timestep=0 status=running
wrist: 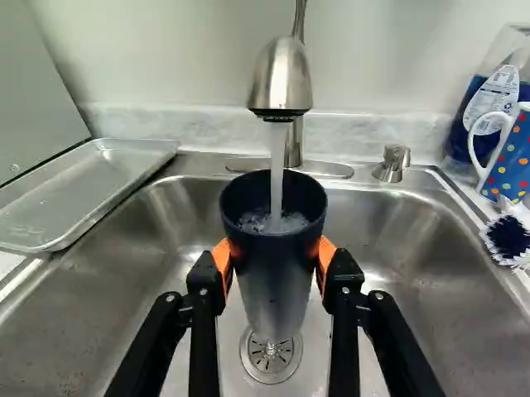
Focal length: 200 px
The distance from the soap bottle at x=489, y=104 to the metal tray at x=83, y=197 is seventy centimetres.
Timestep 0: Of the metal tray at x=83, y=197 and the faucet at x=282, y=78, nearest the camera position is the faucet.
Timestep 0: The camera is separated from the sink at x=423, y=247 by thirty-five centimetres.
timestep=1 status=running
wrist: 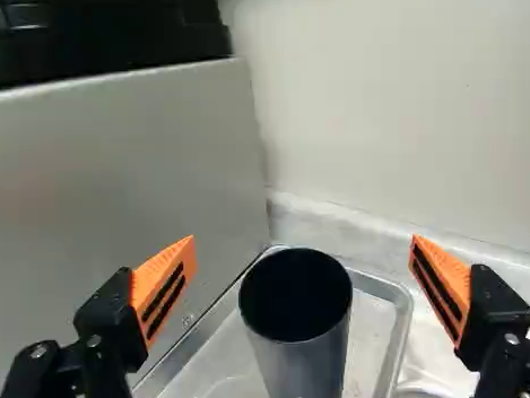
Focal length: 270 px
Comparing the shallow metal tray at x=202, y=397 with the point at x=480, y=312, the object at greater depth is the shallow metal tray at x=202, y=397.
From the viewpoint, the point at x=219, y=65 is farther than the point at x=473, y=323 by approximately nineteen centimetres.
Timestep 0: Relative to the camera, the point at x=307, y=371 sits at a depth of thirty-three centimetres.
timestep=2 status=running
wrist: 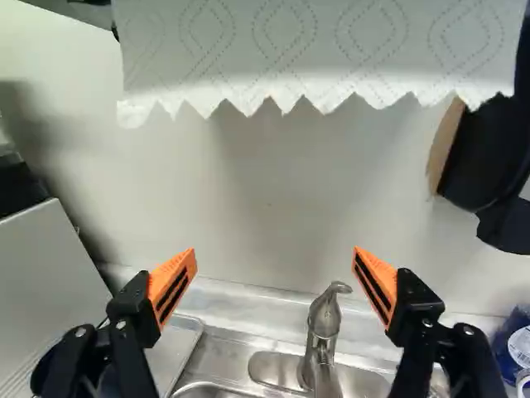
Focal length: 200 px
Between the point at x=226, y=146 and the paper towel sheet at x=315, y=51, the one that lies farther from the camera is the point at x=226, y=146.
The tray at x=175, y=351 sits forty-one centimetres from the camera.
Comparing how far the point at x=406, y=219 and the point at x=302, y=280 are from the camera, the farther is the point at x=302, y=280.
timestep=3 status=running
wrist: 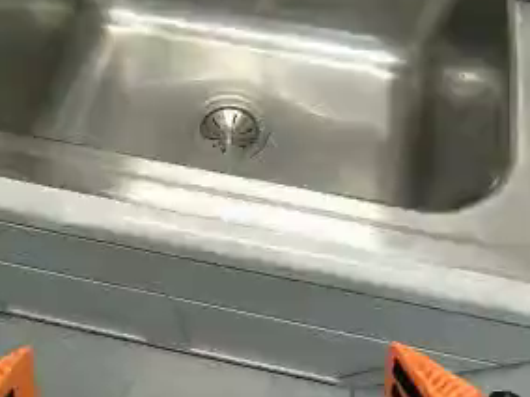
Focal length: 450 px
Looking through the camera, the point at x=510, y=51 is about forty-eight centimetres away.
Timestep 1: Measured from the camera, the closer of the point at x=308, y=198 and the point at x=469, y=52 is the point at x=469, y=52.
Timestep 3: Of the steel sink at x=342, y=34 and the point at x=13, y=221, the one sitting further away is the steel sink at x=342, y=34.
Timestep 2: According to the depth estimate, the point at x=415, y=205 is thirty centimetres from the camera.
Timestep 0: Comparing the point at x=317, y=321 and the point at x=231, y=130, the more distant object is the point at x=231, y=130.
